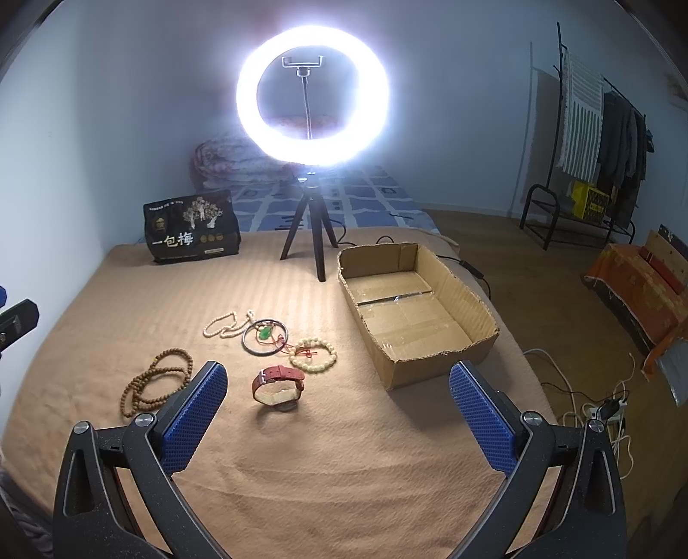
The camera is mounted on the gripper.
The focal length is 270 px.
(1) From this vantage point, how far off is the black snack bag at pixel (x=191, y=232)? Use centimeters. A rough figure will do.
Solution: about 53 centimeters
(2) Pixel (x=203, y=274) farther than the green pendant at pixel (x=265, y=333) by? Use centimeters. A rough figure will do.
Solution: about 13 centimeters
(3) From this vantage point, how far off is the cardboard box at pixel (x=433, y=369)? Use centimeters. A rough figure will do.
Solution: about 29 centimeters
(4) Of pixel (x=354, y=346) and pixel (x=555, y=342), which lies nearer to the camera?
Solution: pixel (x=354, y=346)
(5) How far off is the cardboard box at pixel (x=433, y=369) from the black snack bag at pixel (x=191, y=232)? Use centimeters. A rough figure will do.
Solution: about 56 centimeters
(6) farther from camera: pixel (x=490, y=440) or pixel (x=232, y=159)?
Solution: pixel (x=232, y=159)
